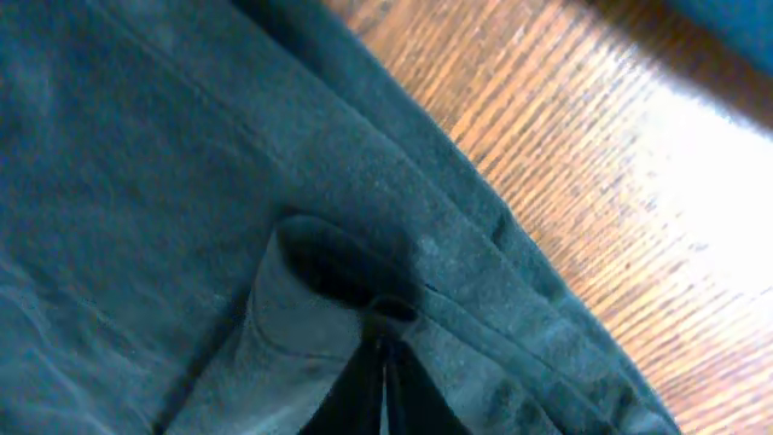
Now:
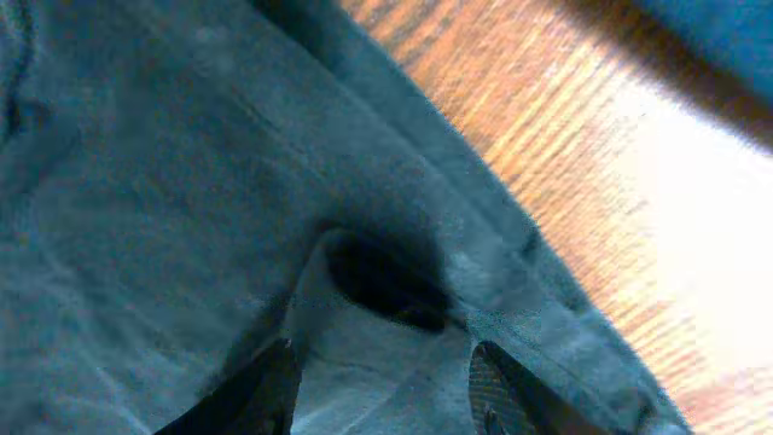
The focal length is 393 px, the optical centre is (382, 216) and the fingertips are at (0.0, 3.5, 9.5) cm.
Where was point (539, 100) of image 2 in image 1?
[507, 70]
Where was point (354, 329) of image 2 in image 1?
[319, 319]
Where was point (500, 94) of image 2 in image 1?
[465, 64]
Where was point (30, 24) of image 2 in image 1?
out of view
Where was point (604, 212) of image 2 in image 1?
[580, 190]
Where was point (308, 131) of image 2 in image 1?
[261, 110]
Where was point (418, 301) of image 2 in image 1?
[385, 291]
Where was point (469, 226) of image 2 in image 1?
[436, 209]
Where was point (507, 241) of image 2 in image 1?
[477, 224]
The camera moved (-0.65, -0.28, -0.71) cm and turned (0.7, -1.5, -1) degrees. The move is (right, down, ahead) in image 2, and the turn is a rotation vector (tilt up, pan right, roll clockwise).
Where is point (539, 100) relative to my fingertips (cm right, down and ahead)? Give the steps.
Match in image 1: (507, 70)
Lens distortion: small
With the camera's turn undone = (507, 70) rotated by (-0.7, 1.5, 1) degrees = (520, 76)
Parallax in y = 76 − 100 = -24 px
Pixels from centre = 76 − 216 = -140 px
Depth = (focal length × move down − pixels from centre × move ahead) / parallax = (393 × (-0.28) − (-140) × (-0.71)) / (-24) = (-110.04 − 99.4) / (-24) = -209.44 / (-24) = 8.7 cm
Right of the camera = (x − centre x) × depth / focal length = (539 − 382) × 8.7 / 393 = 3.5 cm
Down from the camera = (y − centre y) × depth / focal length = (100 − 216) × 8.7 / 393 = -2.6 cm
From the fingertips = (right, down, depth) − fingertips = (3.5, -2.6, 8.7) − (0.0, 3.5, 9.5) = (3.5, -6.1, -0.8) cm
Between the fingers? no
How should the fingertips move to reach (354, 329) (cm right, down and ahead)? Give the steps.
Match in image 1: (319, 319)
Lens distortion: small
With the camera's turn undone = (319, 319) rotated by (-0.7, 1.5, 1) degrees = (327, 323)
Parallax in x = 327 − 354 = -27 px
Pixels from centre = 327 − 382 = -55 px
Depth = (focal length × move right − pixels from centre × move ahead) / parallax = (393 × (-0.65) − (-55) × (-0.71)) / (-27) = (-255.45 − 39.05) / (-27) = -294.5 / (-27) = 10.9 cm
Right of the camera = (x − centre x) × depth / focal length = (354 − 382) × 10.9 / 393 = -0.8 cm
Down from the camera = (y − centre y) × depth / focal length = (329 − 216) × 10.9 / 393 = 3.1 cm
From the fingertips = (right, down, depth) − fingertips = (-0.8, 3.1, 10.9) − (0.0, 3.5, 9.5) = (-0.8, -0.4, 1.4) cm
Between the fingers? maybe
